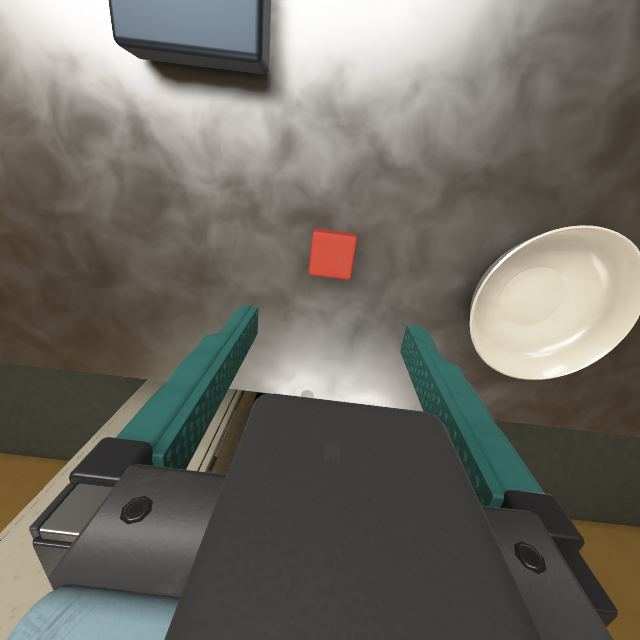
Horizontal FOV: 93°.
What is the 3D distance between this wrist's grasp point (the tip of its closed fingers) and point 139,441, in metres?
0.110

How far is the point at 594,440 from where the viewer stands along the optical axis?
1.667 m

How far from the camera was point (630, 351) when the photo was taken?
1.316ft

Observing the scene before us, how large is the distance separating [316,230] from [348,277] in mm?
63

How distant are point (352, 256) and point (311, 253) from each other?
0.150 feet

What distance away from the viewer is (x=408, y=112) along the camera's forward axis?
0.305 metres

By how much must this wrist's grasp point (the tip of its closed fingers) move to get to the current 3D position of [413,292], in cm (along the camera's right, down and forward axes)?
(11.2, -4.0, 21.3)

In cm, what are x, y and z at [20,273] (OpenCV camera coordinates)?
(-38.9, -6.0, 39.4)

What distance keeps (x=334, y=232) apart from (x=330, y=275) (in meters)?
0.048

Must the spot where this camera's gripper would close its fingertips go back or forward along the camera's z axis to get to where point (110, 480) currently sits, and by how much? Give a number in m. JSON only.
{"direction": "back", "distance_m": 0.104}

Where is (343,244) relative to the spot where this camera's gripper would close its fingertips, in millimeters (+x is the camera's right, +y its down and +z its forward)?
(20, -88, 163)

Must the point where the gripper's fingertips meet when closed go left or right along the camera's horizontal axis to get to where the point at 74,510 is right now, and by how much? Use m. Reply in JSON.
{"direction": "left", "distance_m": 0.053}

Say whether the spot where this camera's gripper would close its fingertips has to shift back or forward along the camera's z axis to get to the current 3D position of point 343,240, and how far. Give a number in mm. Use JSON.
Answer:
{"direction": "forward", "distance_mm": 161}

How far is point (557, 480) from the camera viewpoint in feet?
5.912

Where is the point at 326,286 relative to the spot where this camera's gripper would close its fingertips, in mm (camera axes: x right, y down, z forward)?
(2, -48, 215)

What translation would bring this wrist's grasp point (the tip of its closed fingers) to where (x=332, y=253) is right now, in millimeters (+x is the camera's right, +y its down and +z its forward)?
(8, -79, 167)

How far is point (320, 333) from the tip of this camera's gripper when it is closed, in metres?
0.243

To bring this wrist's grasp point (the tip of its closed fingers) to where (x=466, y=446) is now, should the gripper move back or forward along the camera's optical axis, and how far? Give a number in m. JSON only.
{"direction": "back", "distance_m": 0.080}

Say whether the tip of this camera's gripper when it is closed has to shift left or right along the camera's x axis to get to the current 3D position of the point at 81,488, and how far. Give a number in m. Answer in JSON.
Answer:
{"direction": "left", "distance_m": 0.055}

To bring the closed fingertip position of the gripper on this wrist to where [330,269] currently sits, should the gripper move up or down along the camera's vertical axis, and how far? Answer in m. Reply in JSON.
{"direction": "up", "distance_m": 0.062}
